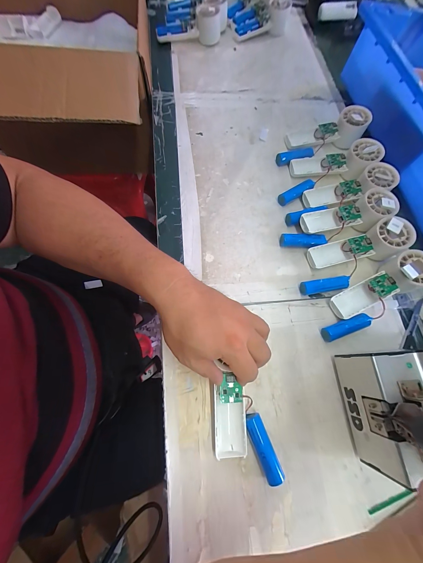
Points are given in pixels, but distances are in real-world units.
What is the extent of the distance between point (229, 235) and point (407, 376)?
294 millimetres

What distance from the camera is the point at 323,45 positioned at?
0.623 metres

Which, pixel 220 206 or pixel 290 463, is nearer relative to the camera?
pixel 290 463

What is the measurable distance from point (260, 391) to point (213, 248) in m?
0.226

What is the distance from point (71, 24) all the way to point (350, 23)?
0.741 metres

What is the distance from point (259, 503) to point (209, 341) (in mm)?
211

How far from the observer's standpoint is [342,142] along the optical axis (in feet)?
1.467

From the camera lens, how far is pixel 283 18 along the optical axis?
21.90 inches

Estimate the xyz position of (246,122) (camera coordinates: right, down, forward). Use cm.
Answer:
(7.2, -33.3, 46.7)

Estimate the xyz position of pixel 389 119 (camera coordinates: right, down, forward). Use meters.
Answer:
(0.357, -0.325, 0.447)

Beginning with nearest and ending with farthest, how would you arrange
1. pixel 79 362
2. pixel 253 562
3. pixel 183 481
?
pixel 253 562 < pixel 183 481 < pixel 79 362

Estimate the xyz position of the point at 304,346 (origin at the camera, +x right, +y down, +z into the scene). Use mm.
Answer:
(138, 96, 331)

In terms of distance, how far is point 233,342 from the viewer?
0.742 ft

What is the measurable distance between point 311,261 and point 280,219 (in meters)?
0.094

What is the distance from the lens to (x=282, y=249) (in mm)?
384

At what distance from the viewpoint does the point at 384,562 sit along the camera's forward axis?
0.144 metres

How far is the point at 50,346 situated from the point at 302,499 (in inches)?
14.05

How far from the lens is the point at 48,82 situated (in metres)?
0.443

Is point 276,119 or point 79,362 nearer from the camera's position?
point 79,362

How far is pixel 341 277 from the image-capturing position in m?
0.347

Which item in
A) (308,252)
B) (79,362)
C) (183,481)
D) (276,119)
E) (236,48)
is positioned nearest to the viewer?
(183,481)

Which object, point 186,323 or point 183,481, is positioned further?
point 183,481

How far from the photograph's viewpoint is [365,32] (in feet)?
1.474
